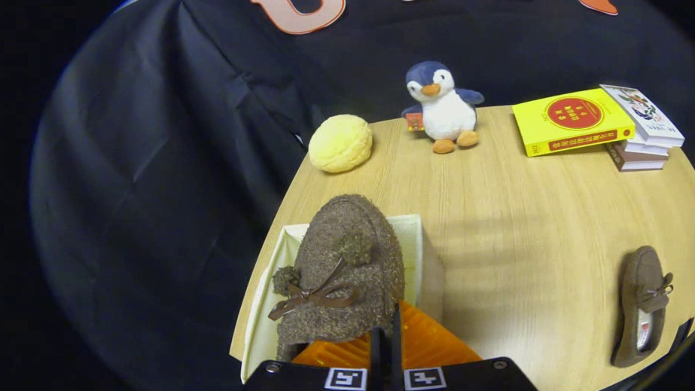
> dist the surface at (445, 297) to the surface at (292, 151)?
around 95.5 cm
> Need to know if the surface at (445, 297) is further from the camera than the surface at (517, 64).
no
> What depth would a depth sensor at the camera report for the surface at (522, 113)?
around 43.6 cm
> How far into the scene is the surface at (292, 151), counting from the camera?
around 109.1 cm
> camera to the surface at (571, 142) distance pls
around 32.2 cm
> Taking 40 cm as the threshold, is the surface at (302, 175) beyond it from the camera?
yes
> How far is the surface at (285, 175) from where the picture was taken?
around 112.7 cm
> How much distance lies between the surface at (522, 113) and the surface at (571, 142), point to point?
around 15.4 cm
